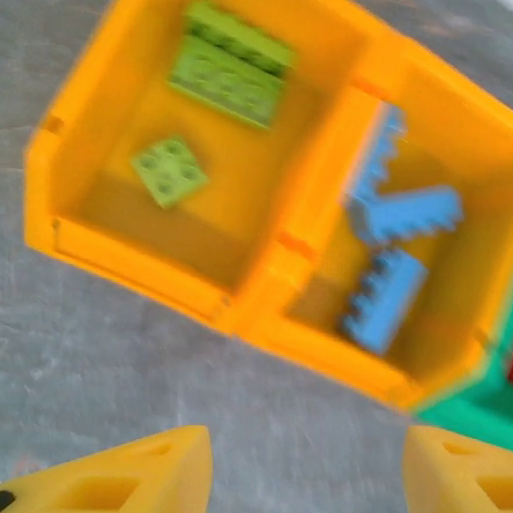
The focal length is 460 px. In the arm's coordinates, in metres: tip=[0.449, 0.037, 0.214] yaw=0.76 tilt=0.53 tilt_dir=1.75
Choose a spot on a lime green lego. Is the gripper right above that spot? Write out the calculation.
Lime green lego: at (169, 170)
Going straight down, the gripper lands at: (211, 331)
Gap right in the picture ≈ -0.025 m
Gap up in the picture ≈ 0.096 m
Picture right, in the arm's axes = (cos(yaw), sin(yaw)) = (cos(0.76), sin(0.76)) = (0.725, 0.689)
Picture up, in the arm's axes = (-sin(yaw), cos(yaw)) = (-0.689, 0.725)
Move = gap right × picture right + gap up × picture up = -0.025 × (0.725, 0.689) + 0.096 × (-0.689, 0.725) = (-0.084, 0.052) m
Target = tip + move = (0.449, 0.037) + (-0.084, 0.052) = (0.365, 0.089) m
Length of the move = √((-0.084)² + 0.052²) = 0.099 m
Lined up (within 0.02 m)? 0.099 ≥ 0.02, so no
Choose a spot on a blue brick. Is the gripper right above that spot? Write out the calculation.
Blue brick: at (392, 283)
Going straight down, the gripper lands at: (211, 331)
Gap right in the picture ≈ 0.106 m
Gap up in the picture ≈ 0.029 m
Picture right, in the arm's axes = (cos(yaw), sin(yaw)) = (cos(0.76), sin(0.76)) = (0.725, 0.689)
Picture up, in the arm's axes = (-sin(yaw), cos(yaw)) = (-0.689, 0.725)
Move = gap right × picture right + gap up × picture up = 0.106 × (0.725, 0.689) + 0.029 × (-0.689, 0.725) = (0.057, 0.094) m
Target = tip + move = (0.449, 0.037) + (0.057, 0.094) = (0.506, 0.131) m
Length of the move = √(0.057² + 0.094²) = 0.110 m
Lined up (within 0.02 m)? 0.110 ≥ 0.02, so no
